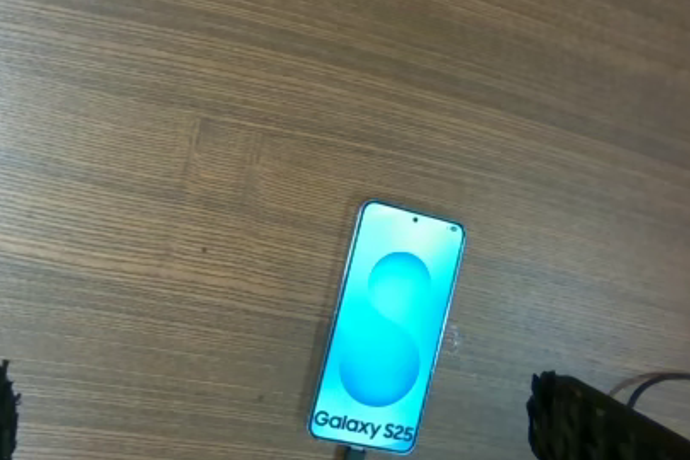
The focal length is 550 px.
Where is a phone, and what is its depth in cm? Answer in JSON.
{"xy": [406, 254], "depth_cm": 33.5}
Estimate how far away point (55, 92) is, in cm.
30.3
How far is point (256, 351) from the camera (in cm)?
32.6
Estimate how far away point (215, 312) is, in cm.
32.1
